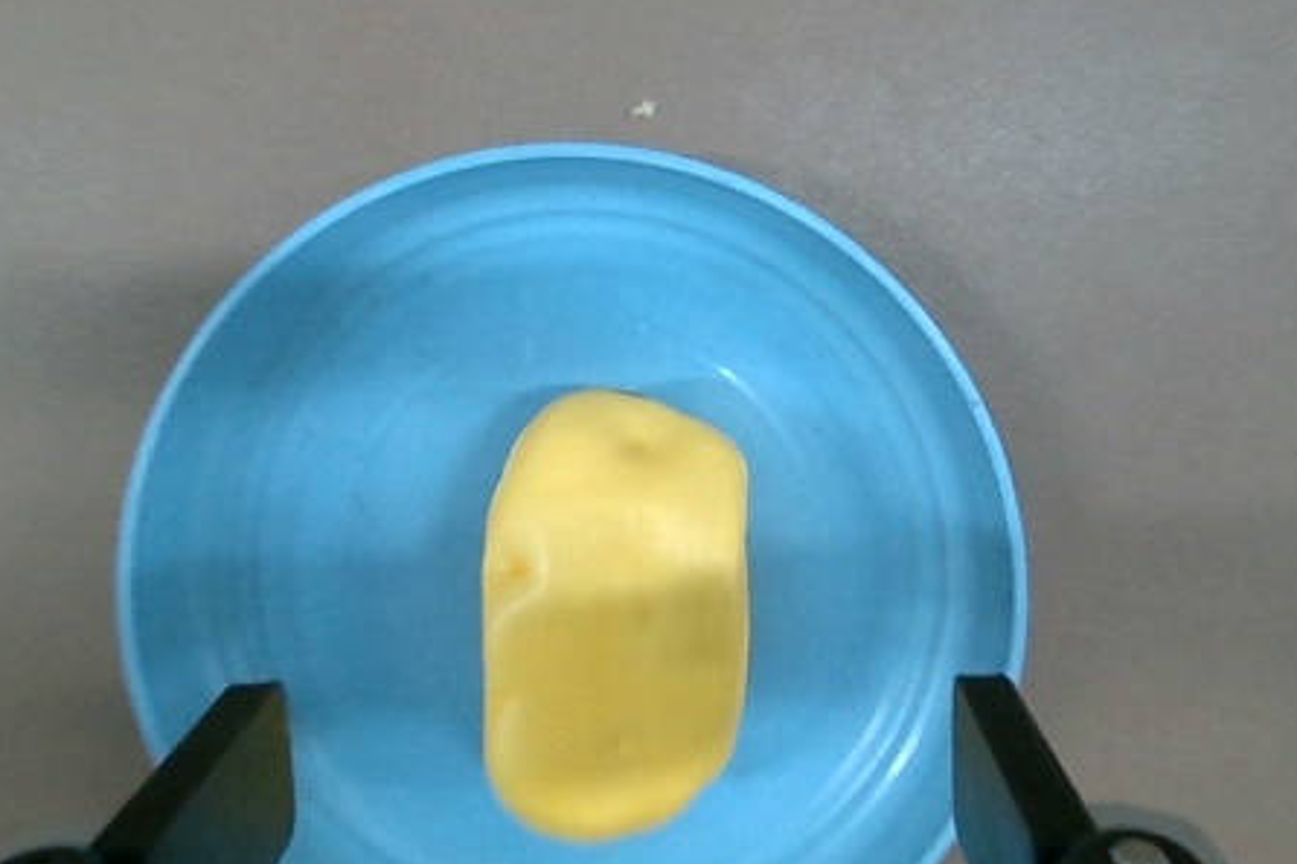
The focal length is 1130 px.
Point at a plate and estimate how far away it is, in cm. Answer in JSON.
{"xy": [344, 411], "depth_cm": 25.8}
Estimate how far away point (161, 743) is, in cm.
24.6
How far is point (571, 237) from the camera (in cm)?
25.0
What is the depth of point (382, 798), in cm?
25.9
